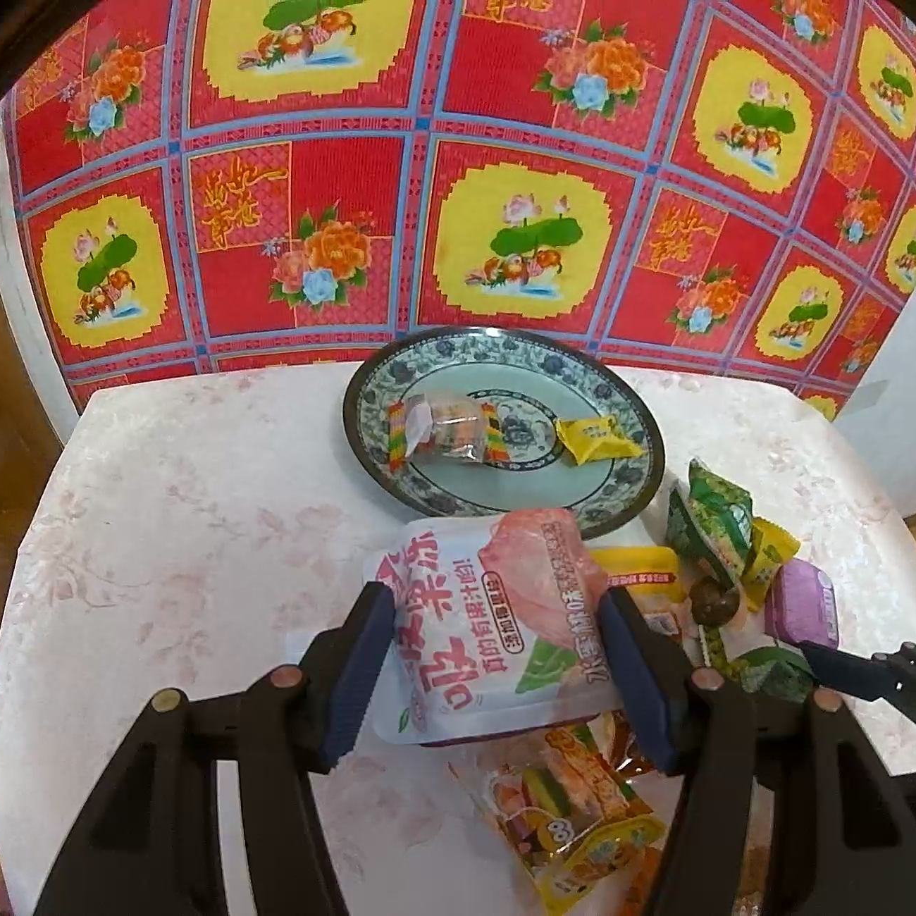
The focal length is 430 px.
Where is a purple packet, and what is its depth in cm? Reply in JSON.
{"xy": [802, 596], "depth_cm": 17.7}
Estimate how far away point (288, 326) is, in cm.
25.5
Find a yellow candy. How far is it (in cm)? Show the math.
Position in the image: (590, 440)
Endpoints: (596, 417), (602, 460)
Apparent span = √((602 − 596)² + (460 − 417)²) = 43 px
Real span ≈ 2.3 cm
Depth = focal length × real span ÷ apparent span = 430 × 2.3 ÷ 43 = 23.0 cm
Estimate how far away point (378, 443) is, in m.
0.206
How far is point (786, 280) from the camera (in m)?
0.292
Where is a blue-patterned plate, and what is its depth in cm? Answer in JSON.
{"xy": [536, 380], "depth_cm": 27.6}
